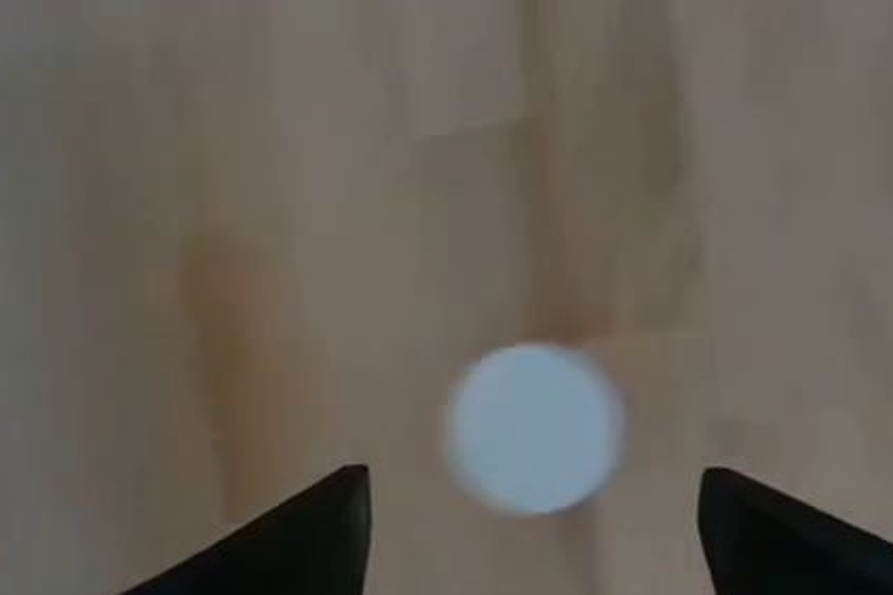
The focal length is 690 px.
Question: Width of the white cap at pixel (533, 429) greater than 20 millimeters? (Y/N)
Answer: Y

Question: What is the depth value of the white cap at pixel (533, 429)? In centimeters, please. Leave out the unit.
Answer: 17.8

